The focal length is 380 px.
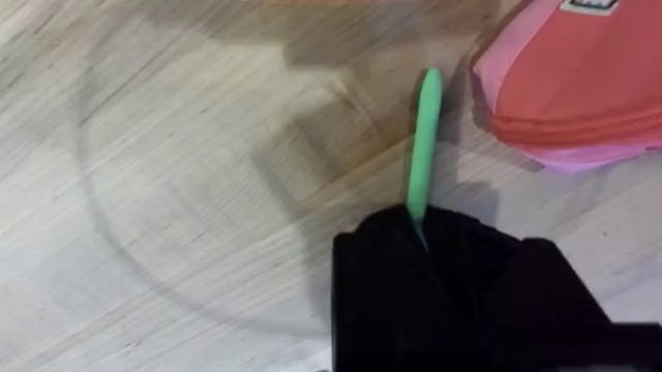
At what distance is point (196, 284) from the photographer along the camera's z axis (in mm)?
218

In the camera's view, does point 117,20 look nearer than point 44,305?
Yes

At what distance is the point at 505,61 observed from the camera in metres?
0.164

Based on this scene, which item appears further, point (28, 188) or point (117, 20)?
point (28, 188)

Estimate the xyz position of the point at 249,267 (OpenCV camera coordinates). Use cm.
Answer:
(-4.5, 4.4, 21.6)

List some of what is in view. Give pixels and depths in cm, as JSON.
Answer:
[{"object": "green pen", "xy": [423, 135], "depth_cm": 18.9}, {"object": "bag", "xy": [579, 83], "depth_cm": 13.5}]

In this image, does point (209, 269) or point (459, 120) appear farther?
point (209, 269)

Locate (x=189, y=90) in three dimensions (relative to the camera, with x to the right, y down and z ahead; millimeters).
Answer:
(-67, -49, 184)

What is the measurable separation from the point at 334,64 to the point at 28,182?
0.553 ft

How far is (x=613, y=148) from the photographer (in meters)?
0.129

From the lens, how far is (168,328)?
22.7cm

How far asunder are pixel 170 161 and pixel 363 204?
0.104 metres

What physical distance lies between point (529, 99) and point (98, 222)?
0.218 metres

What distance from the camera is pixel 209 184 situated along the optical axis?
19.9 cm

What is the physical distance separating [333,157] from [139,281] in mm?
133

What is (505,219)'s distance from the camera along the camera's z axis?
0.213 metres

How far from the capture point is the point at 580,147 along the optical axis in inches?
5.38

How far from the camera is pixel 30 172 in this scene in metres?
0.193
